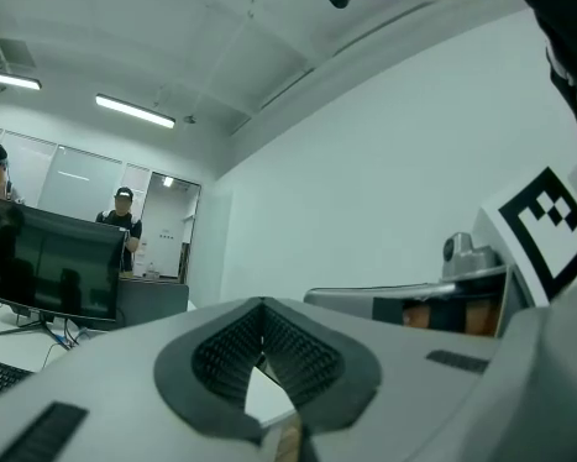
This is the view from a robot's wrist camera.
Is the spot at pixel (x=352, y=93) or the spot at pixel (x=267, y=289) the nearer one?
The nearer one is the spot at pixel (x=352, y=93).
Is it the case that the spot at pixel (x=367, y=73) lies farther from the camera than the spot at pixel (x=355, y=260)? Reply YES or NO.
YES
Tell me how far it is between the spot at pixel (x=367, y=73) and the spot at pixel (x=267, y=289). Use feet.
That's roughly 7.9 feet.
